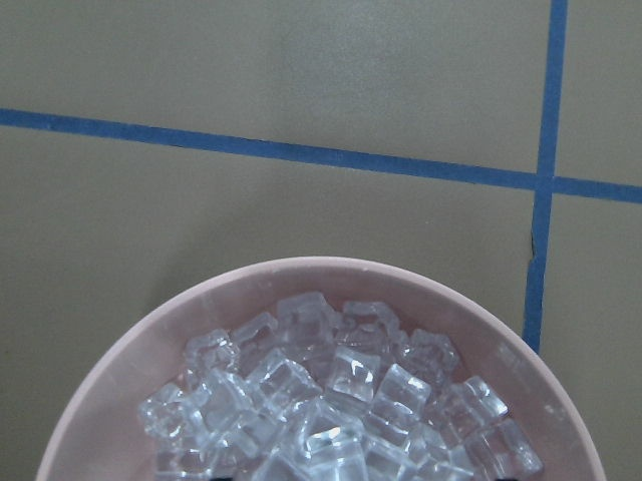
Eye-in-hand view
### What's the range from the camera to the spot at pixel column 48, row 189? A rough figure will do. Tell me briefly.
It's 27 cm away.

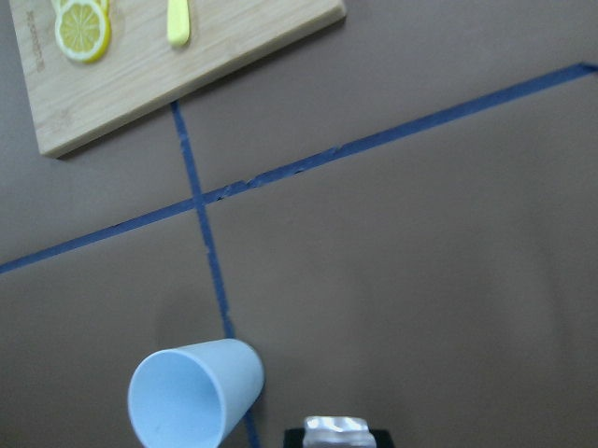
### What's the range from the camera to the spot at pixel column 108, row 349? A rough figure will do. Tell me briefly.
It's 42 cm away.

